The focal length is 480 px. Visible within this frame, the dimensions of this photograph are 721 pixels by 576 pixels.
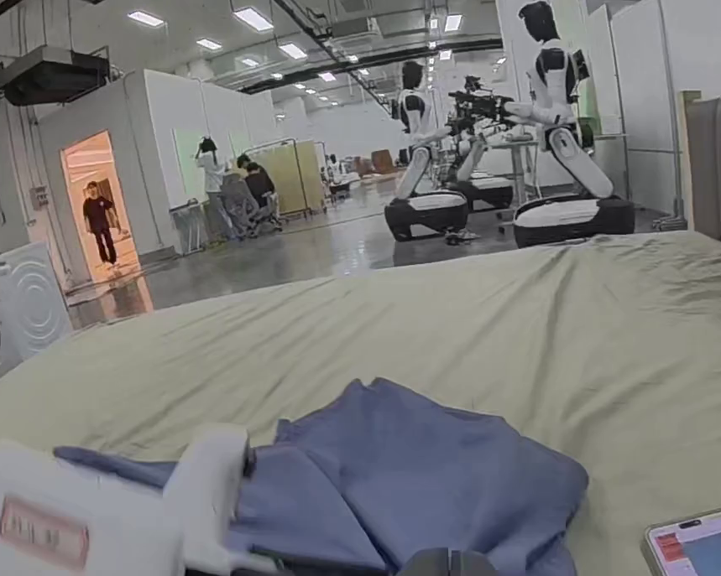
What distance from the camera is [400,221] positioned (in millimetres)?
4175

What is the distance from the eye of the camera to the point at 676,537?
23.7cm

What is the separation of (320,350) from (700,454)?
22.14 inches

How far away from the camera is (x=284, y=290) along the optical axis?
48.21 inches

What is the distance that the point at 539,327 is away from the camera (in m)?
0.65

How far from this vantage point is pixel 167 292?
5.01 m

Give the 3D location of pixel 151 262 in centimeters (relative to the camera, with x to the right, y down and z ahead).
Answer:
(-347.9, -48.9, 758.0)

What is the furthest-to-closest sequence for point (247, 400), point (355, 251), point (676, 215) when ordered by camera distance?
point (355, 251) → point (676, 215) → point (247, 400)

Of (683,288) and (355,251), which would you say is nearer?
(683,288)

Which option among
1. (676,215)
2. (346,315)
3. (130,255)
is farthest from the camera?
(130,255)

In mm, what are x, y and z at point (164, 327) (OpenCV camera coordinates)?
(-496, 86, 1150)

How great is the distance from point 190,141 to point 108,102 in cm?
157.1

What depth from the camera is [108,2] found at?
677.0cm

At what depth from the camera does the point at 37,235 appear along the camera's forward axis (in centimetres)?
699.4

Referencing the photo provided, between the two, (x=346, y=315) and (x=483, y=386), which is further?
(x=346, y=315)

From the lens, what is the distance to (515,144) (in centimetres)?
397.1

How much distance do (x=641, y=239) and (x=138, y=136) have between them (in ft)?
25.25

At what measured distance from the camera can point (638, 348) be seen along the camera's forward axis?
51.6cm

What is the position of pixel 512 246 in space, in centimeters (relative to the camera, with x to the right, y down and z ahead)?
(108.9, -32.2, 334.6)

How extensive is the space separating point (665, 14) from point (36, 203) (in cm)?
877.6

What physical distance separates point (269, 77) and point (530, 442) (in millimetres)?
8590

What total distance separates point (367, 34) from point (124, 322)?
7.90 metres

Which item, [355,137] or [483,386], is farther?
[355,137]
